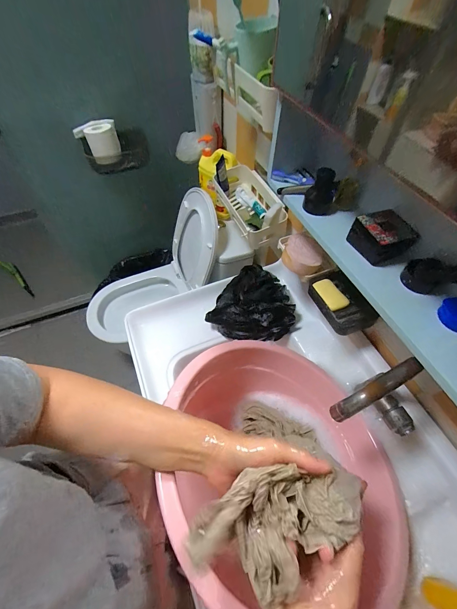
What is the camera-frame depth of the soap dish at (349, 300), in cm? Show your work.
Opposite edges: (320, 276), (363, 331)
Physical size parallel to the image plane: about 14.6 cm
Size in pixels = sqrt((363 - 320)^2 + (331 - 276)^2) = 70 px
Focal length: about 270 px
Depth = focal length * physical size / size in pixels = 270 * 14.6 / 70 = 56.3 cm
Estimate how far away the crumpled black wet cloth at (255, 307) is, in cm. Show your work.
Opposite edges: (276, 277), (225, 338)
Physical size parallel to the image plane: about 19.5 cm
Size in pixels = sqrt((276 - 225)^2 + (338 - 277)^2) = 80 px
Depth = focal length * physical size / size in pixels = 270 * 19.5 / 80 = 65.8 cm
